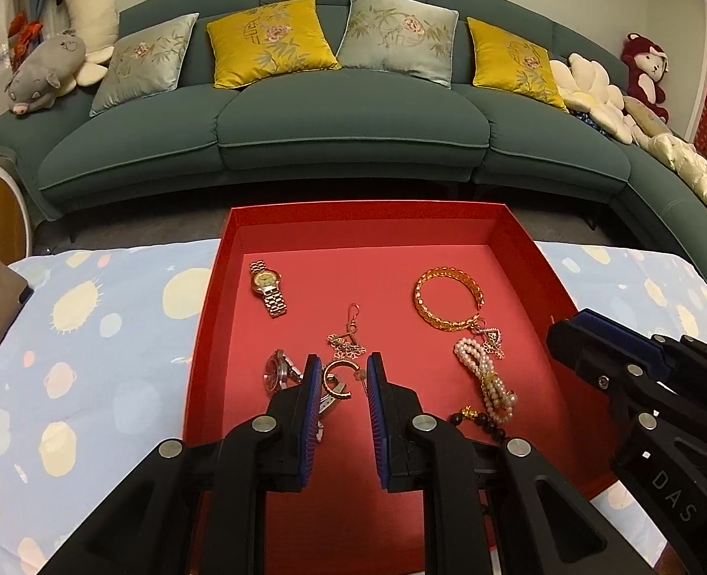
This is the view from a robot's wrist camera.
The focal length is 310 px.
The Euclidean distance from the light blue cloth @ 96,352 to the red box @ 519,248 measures 362 mm.
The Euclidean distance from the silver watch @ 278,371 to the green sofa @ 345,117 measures 658 mm.
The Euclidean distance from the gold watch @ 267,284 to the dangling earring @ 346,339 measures 70 mm.
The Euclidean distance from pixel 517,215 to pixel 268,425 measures 1193 mm.
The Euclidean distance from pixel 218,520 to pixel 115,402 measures 187 mm.
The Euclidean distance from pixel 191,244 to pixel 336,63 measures 938 mm.
